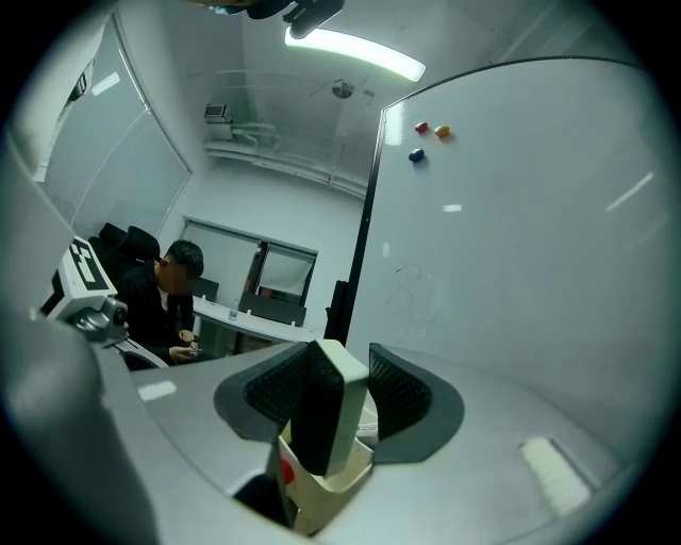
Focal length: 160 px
**point (310,205) or point (203,345) nearer to camera
a. point (310,205)
b. point (203,345)**
b. point (203,345)

**Would point (238,252) be more than 4 meters from the camera in this shot?
a. No
b. Yes**
a. No

**Does the gap between the lens and point (402,175) exceed 0.1 meters?
a. Yes
b. No**
a. Yes

**Which one is more distant from the lens: point (201,313) or point (464,329)?
a. point (464,329)
b. point (201,313)**
b. point (201,313)

